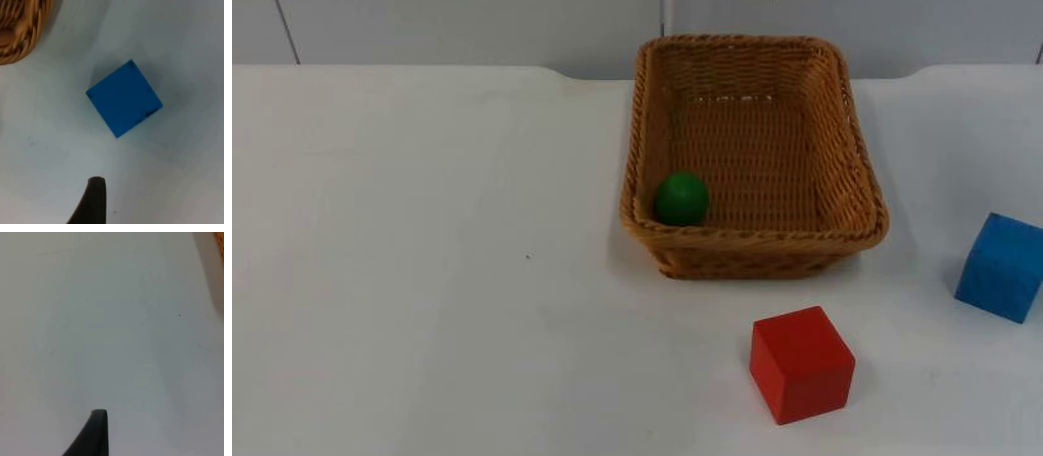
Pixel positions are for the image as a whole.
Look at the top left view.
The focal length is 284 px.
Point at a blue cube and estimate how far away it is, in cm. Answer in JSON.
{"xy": [124, 98], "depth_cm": 25.3}
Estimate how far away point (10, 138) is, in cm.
30.4
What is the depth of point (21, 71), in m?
0.303
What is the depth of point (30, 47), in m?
0.245
